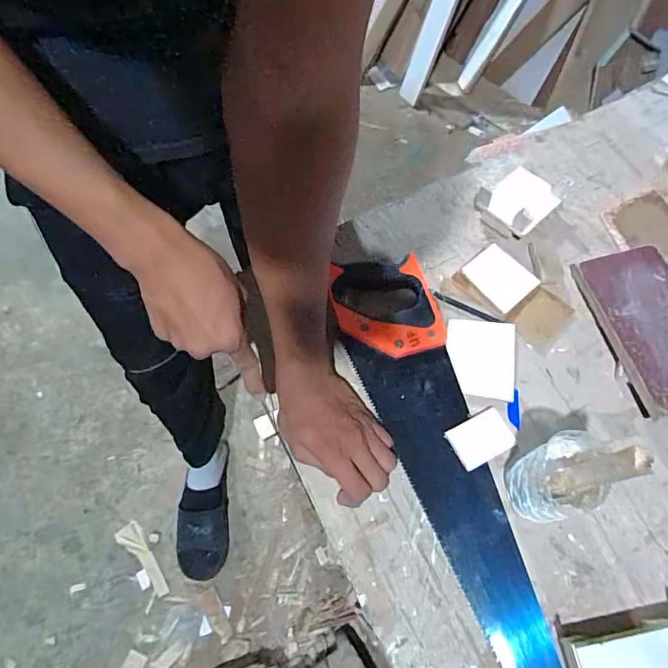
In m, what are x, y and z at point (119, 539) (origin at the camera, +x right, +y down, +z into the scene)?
(-0.490, 0.473, 1.094)

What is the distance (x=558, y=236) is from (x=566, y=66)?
4.189 ft

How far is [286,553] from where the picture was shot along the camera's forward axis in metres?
1.067

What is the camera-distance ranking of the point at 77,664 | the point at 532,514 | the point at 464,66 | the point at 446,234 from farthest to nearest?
1. the point at 464,66
2. the point at 77,664
3. the point at 446,234
4. the point at 532,514

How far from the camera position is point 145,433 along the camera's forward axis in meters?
1.204

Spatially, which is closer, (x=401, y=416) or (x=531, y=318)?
(x=401, y=416)

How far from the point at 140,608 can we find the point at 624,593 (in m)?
0.986

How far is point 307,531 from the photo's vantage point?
1.081m

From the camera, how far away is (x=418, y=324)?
1.734ft

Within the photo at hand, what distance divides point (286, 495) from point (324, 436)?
75.7cm

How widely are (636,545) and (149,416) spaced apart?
110.2 cm

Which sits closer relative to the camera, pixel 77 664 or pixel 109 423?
pixel 77 664

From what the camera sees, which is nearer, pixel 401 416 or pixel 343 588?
pixel 401 416

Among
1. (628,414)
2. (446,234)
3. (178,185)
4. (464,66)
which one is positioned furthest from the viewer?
(464,66)

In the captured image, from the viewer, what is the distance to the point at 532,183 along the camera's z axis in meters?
0.595

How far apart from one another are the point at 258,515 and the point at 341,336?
74.0 centimetres

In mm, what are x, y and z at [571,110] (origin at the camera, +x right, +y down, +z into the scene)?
(769, -719, 1499)

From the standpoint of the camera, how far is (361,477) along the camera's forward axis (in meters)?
0.428

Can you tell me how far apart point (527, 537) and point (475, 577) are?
0.062 m

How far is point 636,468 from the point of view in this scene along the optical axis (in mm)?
321

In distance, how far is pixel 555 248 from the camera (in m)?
0.573

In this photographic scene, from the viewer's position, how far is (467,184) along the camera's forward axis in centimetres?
62.7

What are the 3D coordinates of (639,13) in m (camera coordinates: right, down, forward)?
(0.876, -0.914, 1.327)
